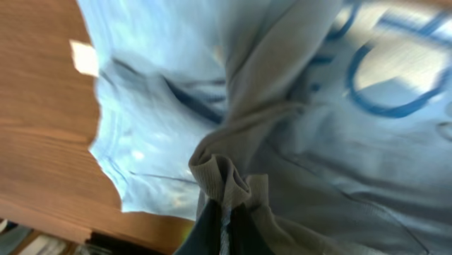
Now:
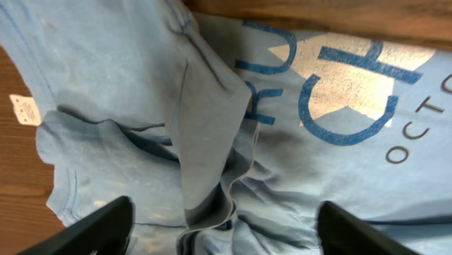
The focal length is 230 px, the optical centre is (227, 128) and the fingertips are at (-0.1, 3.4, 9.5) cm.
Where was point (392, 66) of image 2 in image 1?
[450, 38]
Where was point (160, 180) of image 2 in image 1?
[197, 136]
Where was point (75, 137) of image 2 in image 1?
[128, 86]
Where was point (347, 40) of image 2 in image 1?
[411, 7]
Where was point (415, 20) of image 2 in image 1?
out of view
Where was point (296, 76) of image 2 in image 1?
[349, 44]
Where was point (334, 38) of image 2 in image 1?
[397, 5]
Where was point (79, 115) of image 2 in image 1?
[132, 68]
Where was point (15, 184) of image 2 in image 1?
[63, 129]
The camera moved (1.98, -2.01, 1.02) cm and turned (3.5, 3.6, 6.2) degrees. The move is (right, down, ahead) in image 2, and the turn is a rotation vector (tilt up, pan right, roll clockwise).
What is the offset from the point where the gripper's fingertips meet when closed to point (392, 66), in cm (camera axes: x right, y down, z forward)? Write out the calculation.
In image 1: (450, 38)
Lens distortion: small
With the camera's turn undone = (450, 38) rotated by (-3.5, -3.6, -6.2) degrees = (410, 37)
Disparity in y = 37 - 66 = -29 px
Pixels from centre = 37 - 128 = -91 px
Depth = (focal length * move down - pixels from centre * move ahead) / disparity = (230 * (-2.01) - (-91) * 1.02) / (-29) = (-462.3 - (-92.82)) / (-29) = -369.48 / (-29) = 12.7 cm
Right of the camera = (x - centre x) * depth / focal length = (392 - 227) * 12.7 / 230 = 9.1 cm
Down from the camera = (y - centre y) * depth / focal length = (66 - 128) * 12.7 / 230 = -3.4 cm
From the fingertips = (right, down, depth) - fingertips = (9.1, -3.4, 12.7) - (-0.1, 3.4, 9.5) = (9.2, -6.8, 3.2) cm
If I closed now, would that point be between the fingertips? no
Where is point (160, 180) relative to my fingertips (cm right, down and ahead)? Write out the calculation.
In image 1: (197, 136)
Lens distortion: small
With the camera's turn undone = (197, 136) rotated by (-3.5, -3.6, -6.2) degrees = (184, 154)
Disparity in y = 154 - 180 = -26 px
Pixels from centre = 154 - 128 = 26 px
Depth = (focal length * move down - pixels from centre * move ahead) / disparity = (230 * (-2.01) - 26 * 1.02) / (-26) = (-462.3 - 26.52) / (-26) = -488.82 / (-26) = 18.8 cm
Right of the camera = (x - centre x) * depth / focal length = (160 - 227) * 18.8 / 230 = -5.5 cm
Down from the camera = (y - centre y) * depth / focal length = (180 - 128) * 18.8 / 230 = 4.3 cm
From the fingertips = (right, down, depth) - fingertips = (-5.5, 4.3, 18.8) - (-0.1, 3.4, 9.5) = (-5.4, 0.9, 9.3) cm
If I closed now, would that point be between the fingertips? no
